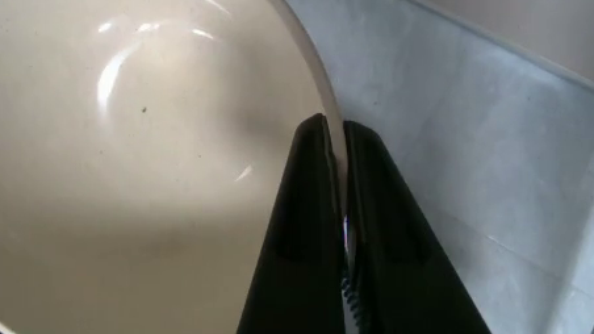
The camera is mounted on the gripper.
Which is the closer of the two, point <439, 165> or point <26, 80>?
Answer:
Point <26, 80>, it seems.
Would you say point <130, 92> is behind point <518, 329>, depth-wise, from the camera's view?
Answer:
No.
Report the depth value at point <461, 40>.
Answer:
Its depth is about 0.687 m.
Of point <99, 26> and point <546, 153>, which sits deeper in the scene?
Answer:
That's point <546, 153>.
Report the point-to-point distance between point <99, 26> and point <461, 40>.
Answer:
About 0.635 m.
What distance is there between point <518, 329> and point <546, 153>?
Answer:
Roughly 0.287 m.
